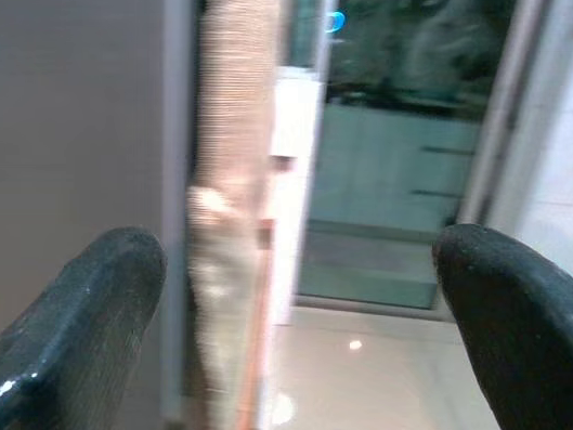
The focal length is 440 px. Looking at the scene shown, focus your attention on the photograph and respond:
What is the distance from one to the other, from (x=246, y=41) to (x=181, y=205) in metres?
0.112

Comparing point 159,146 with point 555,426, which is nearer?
point 555,426

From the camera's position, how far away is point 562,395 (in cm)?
6.3

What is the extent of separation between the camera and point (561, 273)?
0.241ft

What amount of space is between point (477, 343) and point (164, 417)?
30.8cm

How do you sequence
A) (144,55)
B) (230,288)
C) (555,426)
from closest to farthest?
(555,426) < (144,55) < (230,288)

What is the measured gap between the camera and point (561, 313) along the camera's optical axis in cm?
6.5

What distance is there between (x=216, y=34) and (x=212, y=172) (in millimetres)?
83

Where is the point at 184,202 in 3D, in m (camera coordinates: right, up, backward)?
(-0.062, 0.008, -0.268)

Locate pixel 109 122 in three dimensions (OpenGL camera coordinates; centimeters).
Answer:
(-10.3, 5.3, -25.2)

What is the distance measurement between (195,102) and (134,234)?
0.602 feet

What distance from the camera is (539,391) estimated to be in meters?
0.068

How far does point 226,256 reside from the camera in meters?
0.316

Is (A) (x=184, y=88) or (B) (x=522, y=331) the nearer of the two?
(B) (x=522, y=331)

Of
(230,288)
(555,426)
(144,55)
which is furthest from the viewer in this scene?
(230,288)

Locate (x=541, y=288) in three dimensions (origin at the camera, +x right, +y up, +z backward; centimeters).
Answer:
(3.9, -1.1, -7.0)

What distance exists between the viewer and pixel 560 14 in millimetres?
1191

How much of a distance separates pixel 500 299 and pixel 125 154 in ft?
0.754

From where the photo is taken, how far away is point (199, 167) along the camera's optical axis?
0.271 m

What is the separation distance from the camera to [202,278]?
0.954 feet

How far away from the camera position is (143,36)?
0.235 m

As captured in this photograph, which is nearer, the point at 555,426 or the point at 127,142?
the point at 555,426

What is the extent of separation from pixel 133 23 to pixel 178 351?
0.212 m
